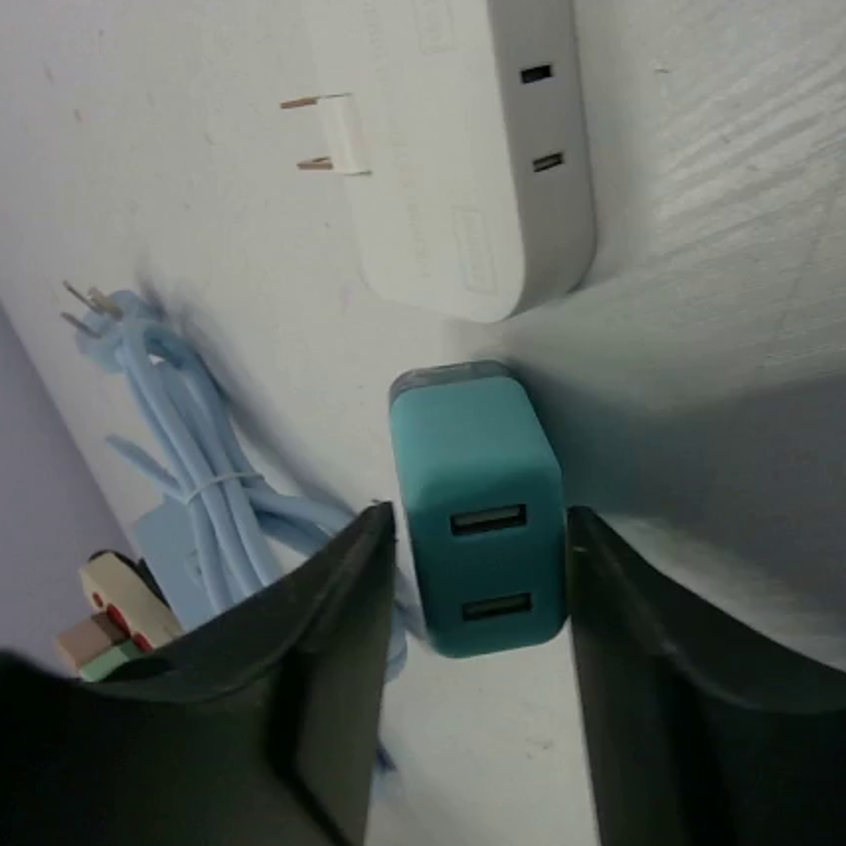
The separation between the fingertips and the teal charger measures 27 mm.
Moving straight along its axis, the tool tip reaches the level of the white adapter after 31 mm.
